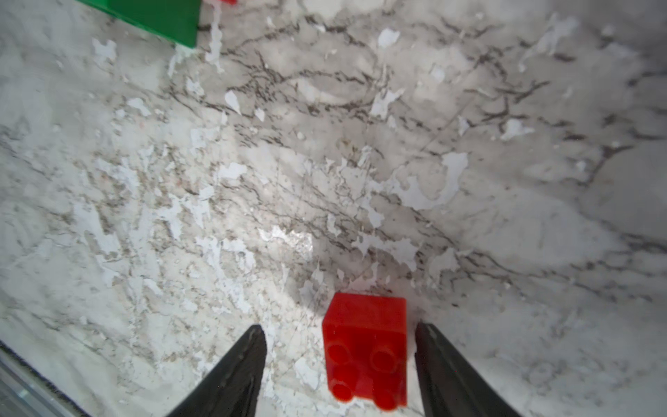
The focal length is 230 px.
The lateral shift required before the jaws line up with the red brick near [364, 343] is 10 mm right.
